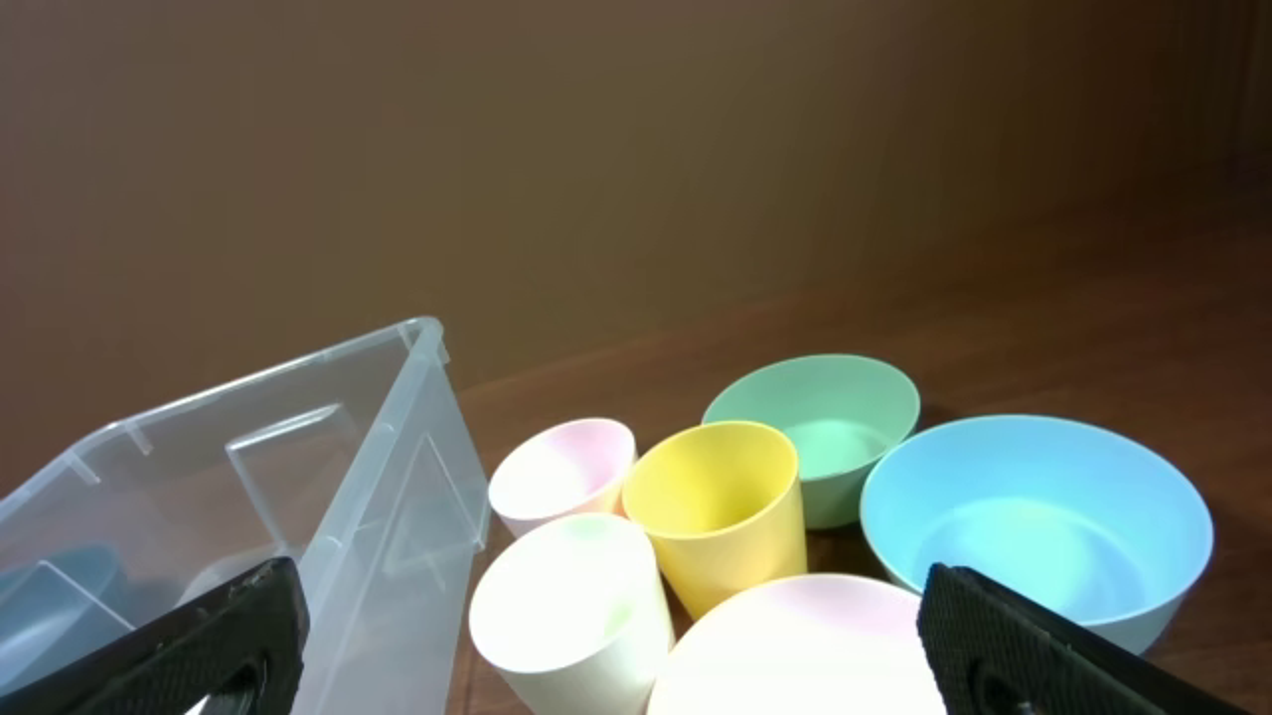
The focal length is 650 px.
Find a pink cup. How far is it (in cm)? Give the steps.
Pixel: (559, 477)
Edge pixels: (489, 493), (634, 456)
Span in pixels = √((634 - 489)² + (493 - 456)²) = 150 px
True span ≈ 7.5 cm
Depth = focal length × true span / span in pixels = 650 × 7.5 / 150 = 32.5 cm
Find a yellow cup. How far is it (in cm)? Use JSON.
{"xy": [712, 503], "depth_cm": 31.8}
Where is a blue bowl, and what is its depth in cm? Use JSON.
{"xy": [1026, 497], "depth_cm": 30.8}
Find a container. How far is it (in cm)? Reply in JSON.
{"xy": [311, 465], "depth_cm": 44.9}
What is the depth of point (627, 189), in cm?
57.0
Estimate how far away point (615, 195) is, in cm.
57.2
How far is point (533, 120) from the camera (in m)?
0.540
